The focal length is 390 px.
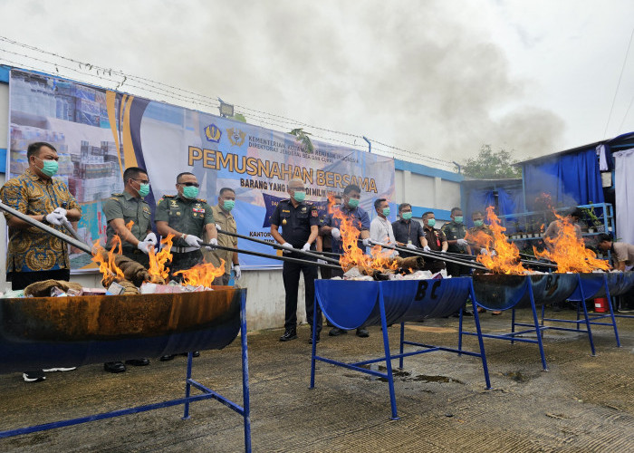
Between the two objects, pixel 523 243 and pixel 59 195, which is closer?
pixel 59 195

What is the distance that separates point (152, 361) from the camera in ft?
15.1

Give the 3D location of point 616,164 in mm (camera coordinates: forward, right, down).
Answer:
(9812, 7466, -1548)

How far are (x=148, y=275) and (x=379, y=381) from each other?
7.75 feet

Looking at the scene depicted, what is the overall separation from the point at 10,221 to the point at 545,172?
12.4 metres

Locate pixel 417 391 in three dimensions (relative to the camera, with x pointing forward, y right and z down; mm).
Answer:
(3377, 859, 1419)

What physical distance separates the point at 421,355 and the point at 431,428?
2.14m

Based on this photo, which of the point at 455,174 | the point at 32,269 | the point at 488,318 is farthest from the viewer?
the point at 455,174

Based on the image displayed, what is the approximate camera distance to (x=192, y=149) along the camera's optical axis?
19.9 feet

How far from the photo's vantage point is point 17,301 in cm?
169

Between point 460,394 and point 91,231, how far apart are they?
4.69 metres

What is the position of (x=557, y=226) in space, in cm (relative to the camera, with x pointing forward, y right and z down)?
(756, 462, 1)

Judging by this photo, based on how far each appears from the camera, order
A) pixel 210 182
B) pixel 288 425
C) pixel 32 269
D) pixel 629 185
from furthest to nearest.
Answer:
1. pixel 629 185
2. pixel 210 182
3. pixel 32 269
4. pixel 288 425

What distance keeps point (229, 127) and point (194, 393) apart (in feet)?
14.5

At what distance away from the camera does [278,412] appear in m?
2.91

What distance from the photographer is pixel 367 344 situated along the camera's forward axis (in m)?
5.24

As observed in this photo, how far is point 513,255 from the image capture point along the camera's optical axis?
16.2ft

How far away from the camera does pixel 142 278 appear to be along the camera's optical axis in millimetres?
2439

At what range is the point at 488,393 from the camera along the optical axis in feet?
10.8

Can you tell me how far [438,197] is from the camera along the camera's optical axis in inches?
435

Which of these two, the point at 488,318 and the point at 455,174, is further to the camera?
the point at 455,174

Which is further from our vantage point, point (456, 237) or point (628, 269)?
point (456, 237)

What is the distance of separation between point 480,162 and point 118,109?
24.5m
